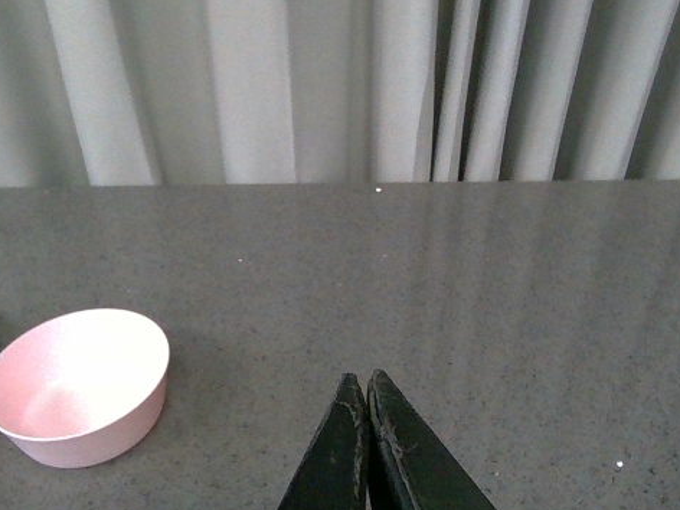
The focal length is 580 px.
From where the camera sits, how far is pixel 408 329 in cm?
48.4

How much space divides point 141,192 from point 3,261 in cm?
19.1

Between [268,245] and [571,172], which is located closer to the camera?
[268,245]

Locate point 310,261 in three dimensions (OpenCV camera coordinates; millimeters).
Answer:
(-30, 7, 573)

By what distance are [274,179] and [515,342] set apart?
363 millimetres

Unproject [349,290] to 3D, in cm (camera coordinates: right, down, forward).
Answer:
(0.8, 3.3, 53.2)

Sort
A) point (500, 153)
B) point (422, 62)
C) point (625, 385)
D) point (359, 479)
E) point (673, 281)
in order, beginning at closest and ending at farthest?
point (359, 479)
point (625, 385)
point (673, 281)
point (422, 62)
point (500, 153)

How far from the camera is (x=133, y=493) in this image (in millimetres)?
344

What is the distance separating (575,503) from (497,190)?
44.6 centimetres

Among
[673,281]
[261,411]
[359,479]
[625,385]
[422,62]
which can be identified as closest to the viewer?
[359,479]

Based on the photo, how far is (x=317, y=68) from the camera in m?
0.640

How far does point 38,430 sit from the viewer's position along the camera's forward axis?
37.9 cm

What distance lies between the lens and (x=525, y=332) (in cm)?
48.4

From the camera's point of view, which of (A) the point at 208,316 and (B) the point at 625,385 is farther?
(A) the point at 208,316

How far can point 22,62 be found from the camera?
2.122 feet

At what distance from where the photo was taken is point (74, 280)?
53.6 centimetres

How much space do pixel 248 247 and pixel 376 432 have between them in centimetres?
52.3

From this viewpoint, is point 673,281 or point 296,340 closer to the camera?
point 296,340

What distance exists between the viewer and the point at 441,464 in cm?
7.6

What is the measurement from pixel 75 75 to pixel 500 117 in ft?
1.576

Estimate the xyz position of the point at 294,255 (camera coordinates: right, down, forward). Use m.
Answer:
(-0.047, 0.001, 0.583)

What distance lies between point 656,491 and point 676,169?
19.52 inches

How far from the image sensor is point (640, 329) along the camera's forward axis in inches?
19.34
